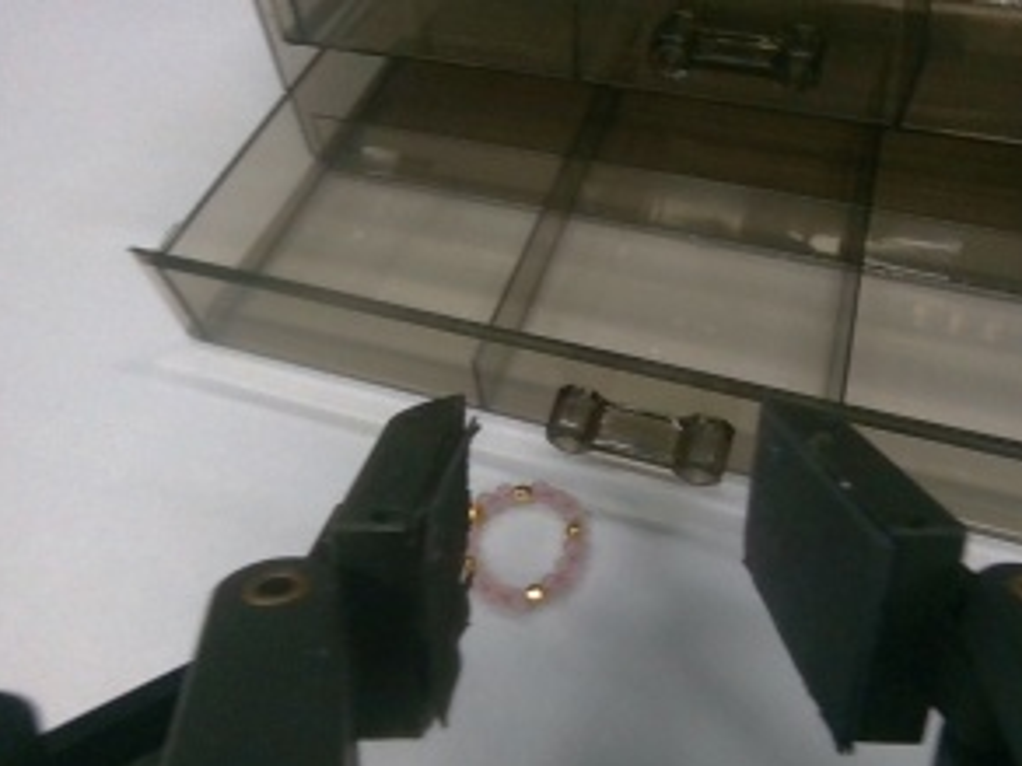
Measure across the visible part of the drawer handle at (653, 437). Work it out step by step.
Real span ≈ 3.4 cm
Opposite edges: (554, 413), (727, 456)
Span in pixels = √((727 - 554)² + (456 - 413)²) = 178 px
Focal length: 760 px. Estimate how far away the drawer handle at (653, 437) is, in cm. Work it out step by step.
Depth = focal length × real span / span in pixels = 760 × 3.4 / 178 = 14.5 cm
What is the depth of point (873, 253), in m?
0.190
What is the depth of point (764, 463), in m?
0.093
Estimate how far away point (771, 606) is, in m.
0.091
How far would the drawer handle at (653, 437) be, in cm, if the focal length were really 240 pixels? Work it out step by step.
Depth = focal length × real span / span in pixels = 240 × 3.4 / 178 = 4.6 cm
